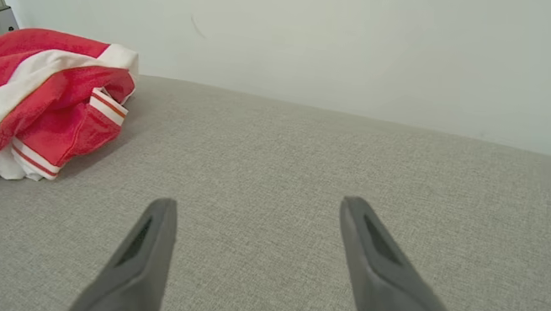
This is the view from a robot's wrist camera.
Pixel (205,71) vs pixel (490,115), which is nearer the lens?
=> pixel (490,115)
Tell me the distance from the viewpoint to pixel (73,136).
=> 31.6 centimeters
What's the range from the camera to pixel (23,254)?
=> 25.7 centimeters
